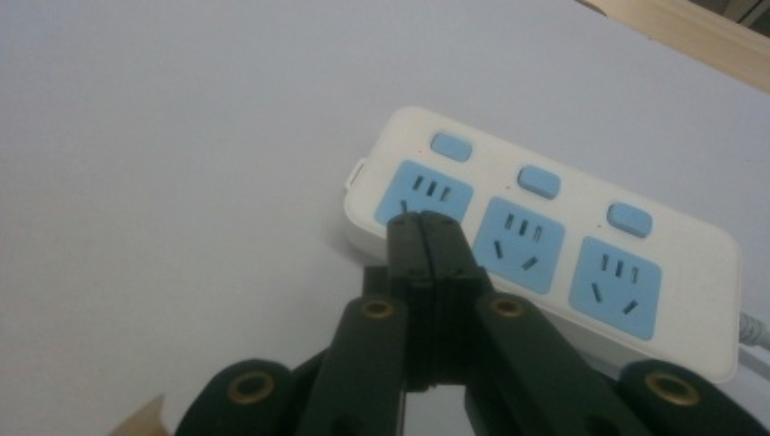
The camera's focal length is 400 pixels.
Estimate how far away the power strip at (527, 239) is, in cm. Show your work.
True size ≈ 16.5 cm
Endpoints: (356, 169), (735, 325)
Size in pixels = √((735 − 356)² + (325 − 169)²) = 410 px
Depth = focal length × true size / size in pixels = 400 × 16.5 / 410 = 16.1 cm
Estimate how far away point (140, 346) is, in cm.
16.4
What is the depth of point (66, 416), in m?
0.15
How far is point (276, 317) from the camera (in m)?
0.17
